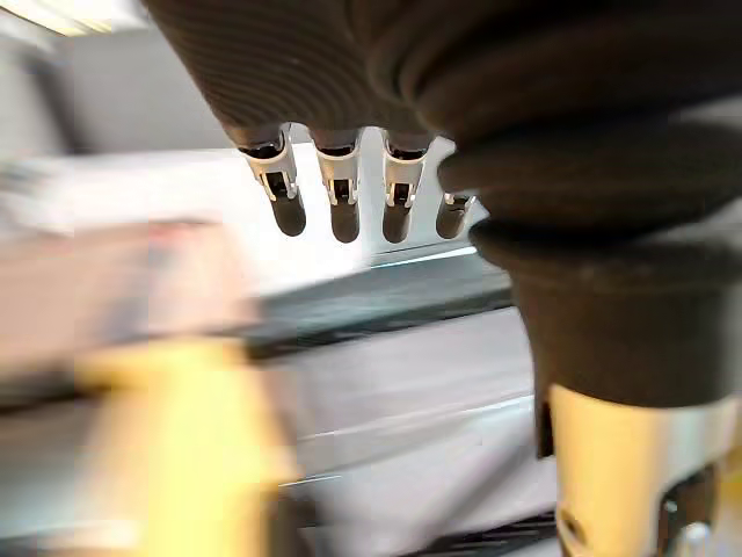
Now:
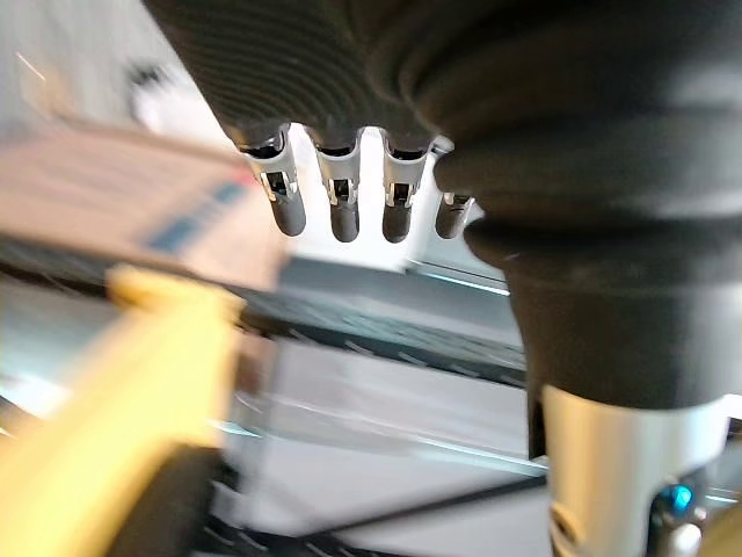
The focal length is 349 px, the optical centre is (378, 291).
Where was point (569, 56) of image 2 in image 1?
on the gripper
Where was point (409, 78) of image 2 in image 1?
on the gripper
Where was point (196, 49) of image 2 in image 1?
on the gripper
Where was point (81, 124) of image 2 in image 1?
out of view
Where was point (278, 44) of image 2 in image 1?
on the gripper
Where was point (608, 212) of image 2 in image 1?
on the gripper
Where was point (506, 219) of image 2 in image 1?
on the gripper
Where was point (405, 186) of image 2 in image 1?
on the gripper
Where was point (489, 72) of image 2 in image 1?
on the gripper
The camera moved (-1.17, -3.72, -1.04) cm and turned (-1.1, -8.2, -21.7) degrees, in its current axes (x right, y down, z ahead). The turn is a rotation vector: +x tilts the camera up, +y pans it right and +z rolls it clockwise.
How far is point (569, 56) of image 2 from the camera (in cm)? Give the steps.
In image 1: it moves with the camera, so can't triangulate
Estimated depth ≈ 4.2 cm
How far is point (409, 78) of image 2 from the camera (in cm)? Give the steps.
In image 1: it moves with the camera, so can't triangulate
Estimated depth ≈ 6.1 cm
